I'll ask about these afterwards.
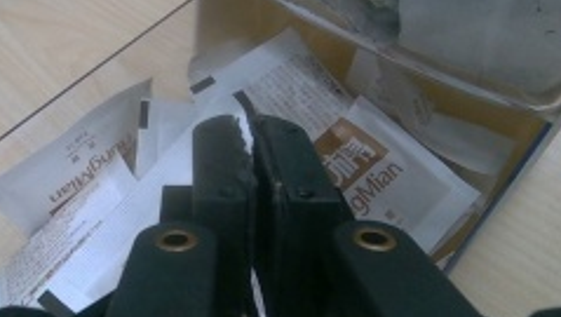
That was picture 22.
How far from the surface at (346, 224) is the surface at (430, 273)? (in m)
Around 0.014 meters.
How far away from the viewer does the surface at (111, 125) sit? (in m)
Around 0.175 meters.
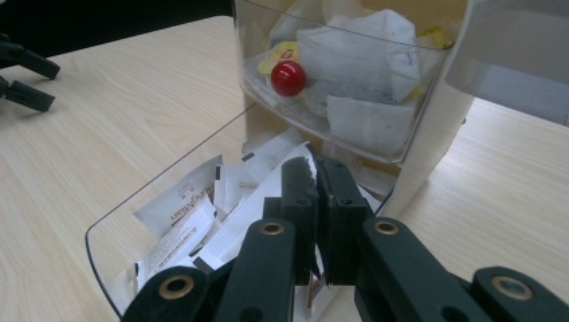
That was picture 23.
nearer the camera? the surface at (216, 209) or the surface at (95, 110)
The surface at (216, 209).
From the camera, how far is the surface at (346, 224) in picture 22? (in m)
Around 0.077 meters.
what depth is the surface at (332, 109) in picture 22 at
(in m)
Around 0.182 meters.
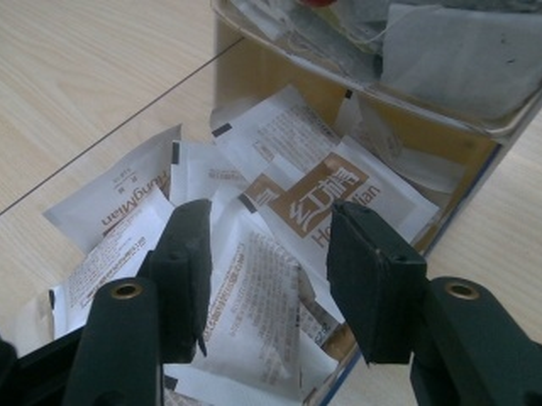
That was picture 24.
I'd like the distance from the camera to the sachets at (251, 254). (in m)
Around 0.126 meters.
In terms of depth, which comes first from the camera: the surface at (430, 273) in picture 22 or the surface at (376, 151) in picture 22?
The surface at (430, 273) in picture 22.
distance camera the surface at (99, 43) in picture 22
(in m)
Around 0.286 meters.
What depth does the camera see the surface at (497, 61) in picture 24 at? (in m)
Around 0.098 meters.
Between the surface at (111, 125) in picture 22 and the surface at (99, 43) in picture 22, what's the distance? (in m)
Around 0.133 meters.
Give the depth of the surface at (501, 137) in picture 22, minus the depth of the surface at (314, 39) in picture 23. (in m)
0.038 meters.
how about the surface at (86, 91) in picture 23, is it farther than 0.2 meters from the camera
Yep.
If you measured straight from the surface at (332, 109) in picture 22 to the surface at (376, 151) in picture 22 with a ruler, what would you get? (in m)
Around 0.022 meters.
